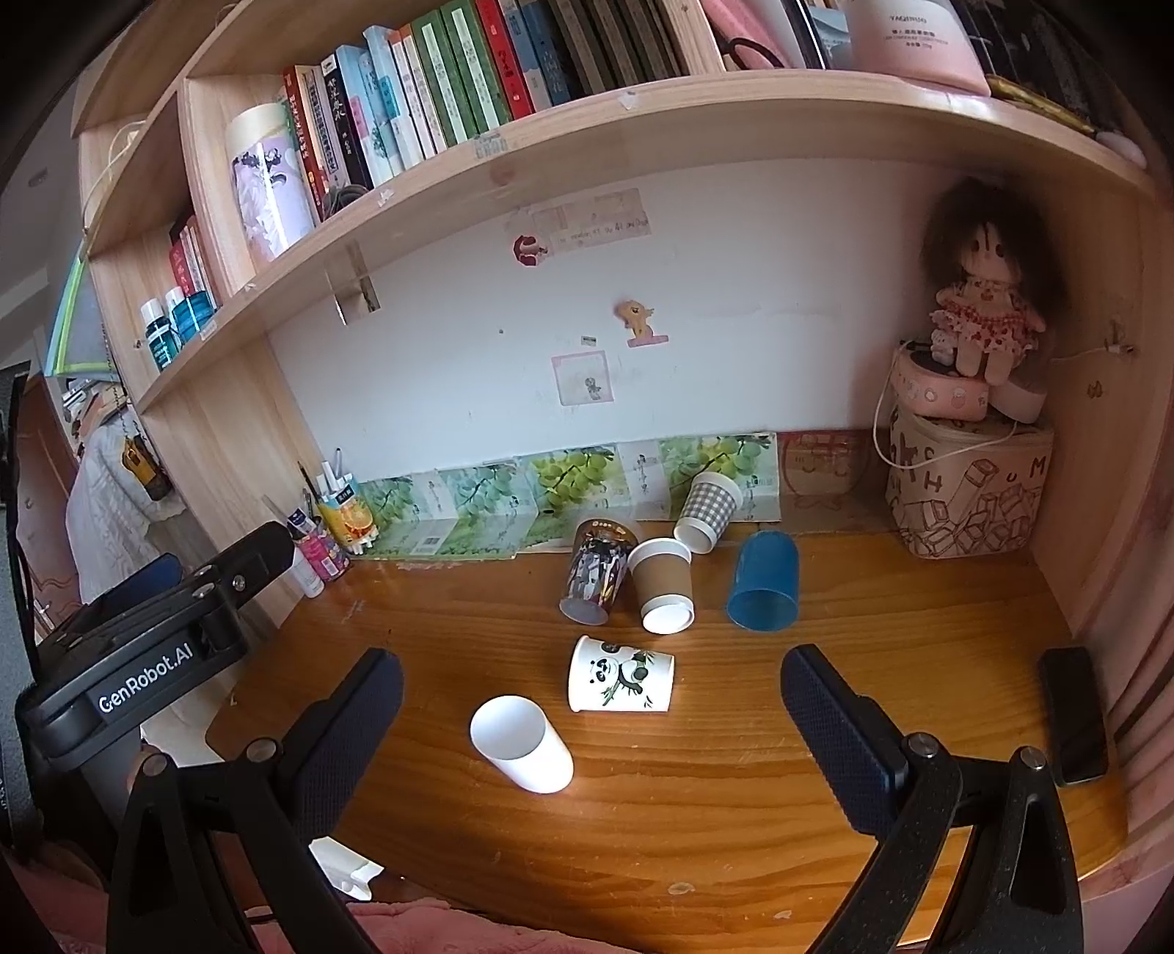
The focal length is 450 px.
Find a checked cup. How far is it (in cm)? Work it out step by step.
Pixel: (709, 508)
Edge pixels: (687, 499), (727, 525)
Apparent size = sqrt((727 - 687)**2 + (525 - 499)**2) = 48 px
Real size ~ 5.9 cm
Distance = focal length * real size / apparent size = 450 * 5.9 / 48 = 55.3 cm
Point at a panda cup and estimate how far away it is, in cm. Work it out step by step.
Pixel: (621, 674)
Edge pixels: (567, 671), (672, 689)
Apparent size = sqrt((672 - 567)**2 + (689 - 671)**2) = 107 px
Real size ~ 9.0 cm
Distance = focal length * real size / apparent size = 450 * 9.0 / 107 = 37.9 cm
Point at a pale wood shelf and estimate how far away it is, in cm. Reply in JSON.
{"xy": [588, 140], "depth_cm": 18.8}
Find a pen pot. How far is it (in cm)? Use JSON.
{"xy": [323, 547], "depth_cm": 69.3}
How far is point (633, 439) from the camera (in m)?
0.60
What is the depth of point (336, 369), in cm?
63.7
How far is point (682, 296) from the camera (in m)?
0.47
